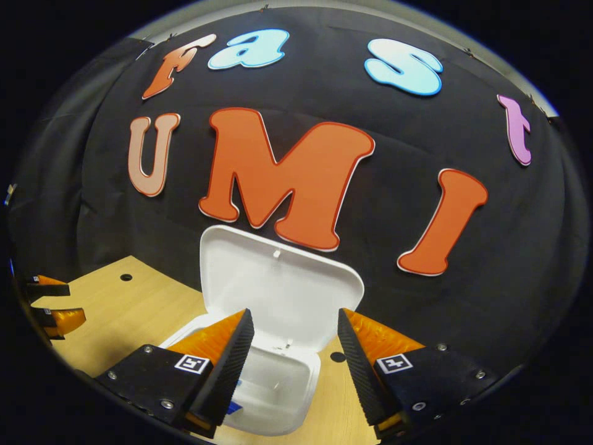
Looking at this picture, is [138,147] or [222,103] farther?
[138,147]

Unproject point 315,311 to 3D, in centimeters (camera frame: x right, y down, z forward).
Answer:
(2.2, 11.1, 19.9)

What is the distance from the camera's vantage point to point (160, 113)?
38.1 cm

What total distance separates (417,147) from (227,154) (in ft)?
1.298

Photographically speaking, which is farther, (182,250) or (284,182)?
(182,250)

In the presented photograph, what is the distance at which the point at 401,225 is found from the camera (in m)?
0.380

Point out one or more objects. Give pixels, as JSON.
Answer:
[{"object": "pop can", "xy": [233, 408]}]

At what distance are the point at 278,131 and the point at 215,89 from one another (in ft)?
0.723

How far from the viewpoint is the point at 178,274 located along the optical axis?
601mm

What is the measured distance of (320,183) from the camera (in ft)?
1.239

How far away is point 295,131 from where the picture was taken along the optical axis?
0.350 m

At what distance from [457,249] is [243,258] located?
18.97 inches

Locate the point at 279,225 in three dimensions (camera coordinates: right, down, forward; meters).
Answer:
(-0.037, 0.008, 0.429)

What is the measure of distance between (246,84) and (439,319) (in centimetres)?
91.6

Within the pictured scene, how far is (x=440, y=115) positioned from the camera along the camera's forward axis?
27.1cm

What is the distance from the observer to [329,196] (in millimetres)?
384

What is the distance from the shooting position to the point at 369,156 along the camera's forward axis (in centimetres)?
34.1

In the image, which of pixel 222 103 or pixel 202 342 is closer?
pixel 202 342
